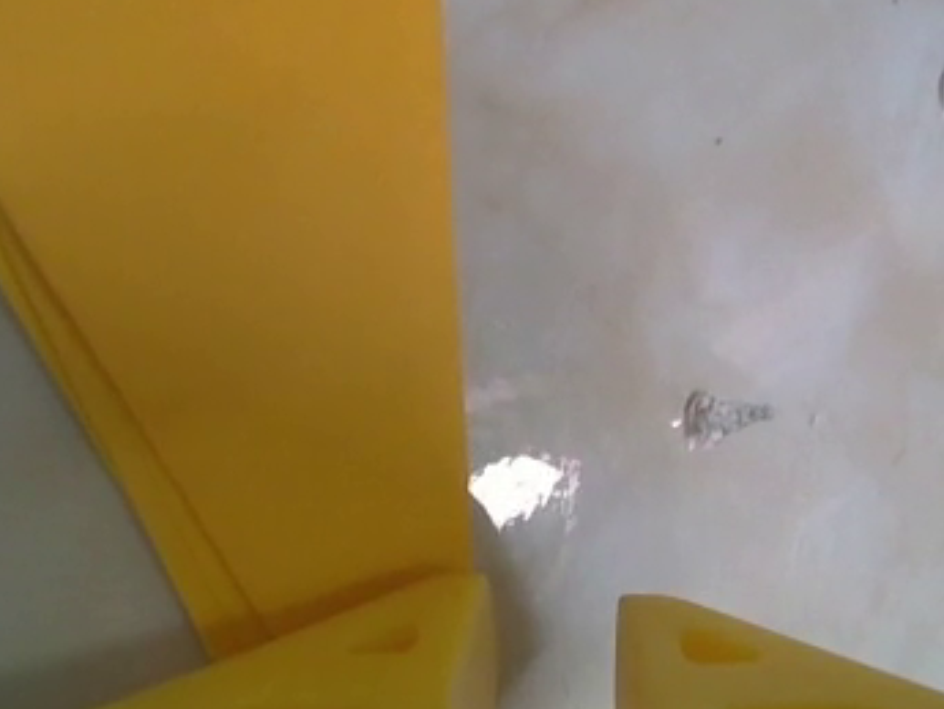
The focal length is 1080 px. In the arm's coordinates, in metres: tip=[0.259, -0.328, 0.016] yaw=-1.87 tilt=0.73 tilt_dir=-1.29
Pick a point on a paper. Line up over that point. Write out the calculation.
Paper: pixel (206, 78)
Spot straight below the gripper: (514, 621)
Gap right in the image: about -0.027 m
Gap up in the image: about 0.047 m
Image right, in the arm's axes = (cos(yaw), sin(yaw)) = (cos(-1.87), sin(-1.87)) = (-0.295, -0.956)
Image up, in the arm's axes = (-sin(yaw), cos(yaw)) = (0.956, -0.295)
Move = gap right * image right + gap up * image up = -0.027 * (-0.295, -0.956) + 0.047 * (0.956, -0.295) = (0.053, 0.012) m
Target = tip + move = (0.259, -0.328) + (0.053, 0.012) = (0.312, -0.316) m
Distance to move = sqrt(0.053^2 + 0.012^2) = 0.054 m
Lined up already (within 0.02 m)? 0.054 >= 0.02, so no
